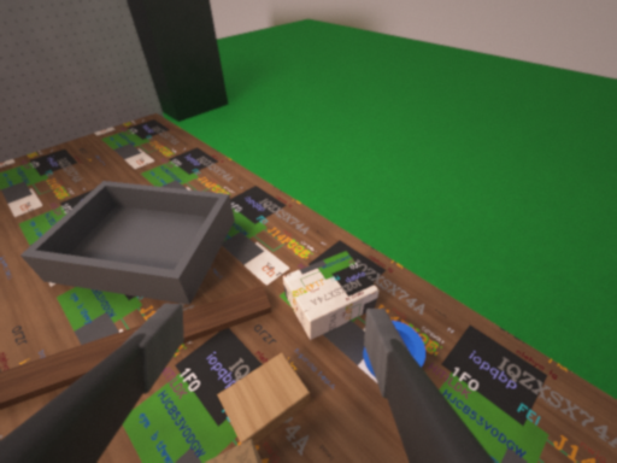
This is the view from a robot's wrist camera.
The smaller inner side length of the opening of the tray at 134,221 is 10.9 cm.
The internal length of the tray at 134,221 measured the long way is 14.6 cm.
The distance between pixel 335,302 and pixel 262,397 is 9.4 cm.
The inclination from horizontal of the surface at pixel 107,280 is 90°.
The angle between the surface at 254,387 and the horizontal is 0°.
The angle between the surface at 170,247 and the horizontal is 0°.
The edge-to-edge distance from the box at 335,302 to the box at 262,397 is 3.0 cm.
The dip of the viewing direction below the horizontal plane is 43°.
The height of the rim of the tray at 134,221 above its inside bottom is 3.2 cm.
